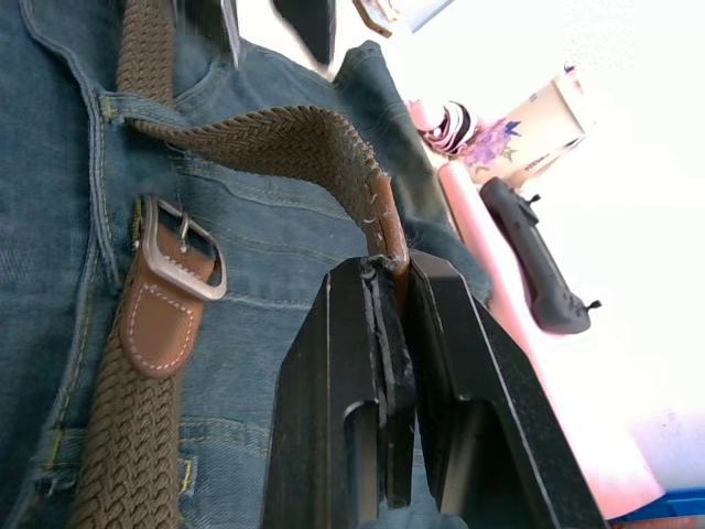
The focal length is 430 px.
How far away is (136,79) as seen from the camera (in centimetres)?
21.0

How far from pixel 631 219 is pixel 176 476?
566mm

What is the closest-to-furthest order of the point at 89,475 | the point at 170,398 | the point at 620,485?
the point at 89,475 → the point at 170,398 → the point at 620,485

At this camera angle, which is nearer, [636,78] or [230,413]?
[230,413]

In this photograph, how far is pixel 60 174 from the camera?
17.5cm

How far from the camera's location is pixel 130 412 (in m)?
0.138

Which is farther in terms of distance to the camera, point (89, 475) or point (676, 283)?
point (676, 283)

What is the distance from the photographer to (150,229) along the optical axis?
0.171m

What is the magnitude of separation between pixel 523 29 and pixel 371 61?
0.395m

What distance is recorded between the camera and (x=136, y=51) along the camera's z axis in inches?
8.56

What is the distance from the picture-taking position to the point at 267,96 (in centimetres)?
32.8

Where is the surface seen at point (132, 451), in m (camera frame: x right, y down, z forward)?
(-0.066, 0.058, 0.132)

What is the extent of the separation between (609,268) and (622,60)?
28.0 centimetres

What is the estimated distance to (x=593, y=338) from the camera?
20.46 inches

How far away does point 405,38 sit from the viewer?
75.2 cm

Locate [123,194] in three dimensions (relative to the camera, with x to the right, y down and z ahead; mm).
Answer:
(-98, -28, 187)

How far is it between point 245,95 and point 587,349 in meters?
0.477

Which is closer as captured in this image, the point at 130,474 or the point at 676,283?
the point at 130,474

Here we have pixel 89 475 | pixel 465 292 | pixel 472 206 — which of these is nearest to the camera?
pixel 465 292

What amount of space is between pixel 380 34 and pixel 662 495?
0.680 m

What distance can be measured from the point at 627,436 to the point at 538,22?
1.914 ft

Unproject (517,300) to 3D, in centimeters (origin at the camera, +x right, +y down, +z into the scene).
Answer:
(18.0, 4.3, 46.9)

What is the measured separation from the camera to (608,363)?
50.5 centimetres
